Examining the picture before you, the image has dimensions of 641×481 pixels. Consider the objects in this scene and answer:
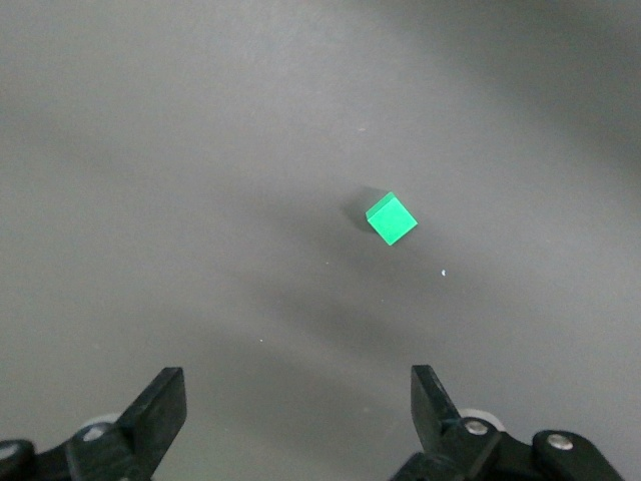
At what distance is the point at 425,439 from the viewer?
0.432 ft

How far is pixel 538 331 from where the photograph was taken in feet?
1.461

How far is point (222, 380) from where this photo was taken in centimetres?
48.0

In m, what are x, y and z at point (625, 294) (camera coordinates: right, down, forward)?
(0.337, 0.055, 0.429)

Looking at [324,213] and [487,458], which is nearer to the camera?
[487,458]

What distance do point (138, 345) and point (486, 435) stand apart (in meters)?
0.463

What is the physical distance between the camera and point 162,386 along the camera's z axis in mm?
132

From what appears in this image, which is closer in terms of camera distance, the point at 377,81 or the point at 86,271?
the point at 377,81

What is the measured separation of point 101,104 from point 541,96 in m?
0.440

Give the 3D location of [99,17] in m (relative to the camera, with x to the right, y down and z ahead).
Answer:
(-0.216, -0.219, 0.371)

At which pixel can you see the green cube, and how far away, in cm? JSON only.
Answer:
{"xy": [392, 217], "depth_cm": 38.3}

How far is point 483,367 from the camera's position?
1.513 feet

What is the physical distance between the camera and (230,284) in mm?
444

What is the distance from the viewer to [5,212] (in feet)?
1.412

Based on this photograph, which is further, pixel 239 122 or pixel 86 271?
pixel 86 271

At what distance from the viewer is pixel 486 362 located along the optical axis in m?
0.459

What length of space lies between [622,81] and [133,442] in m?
0.478
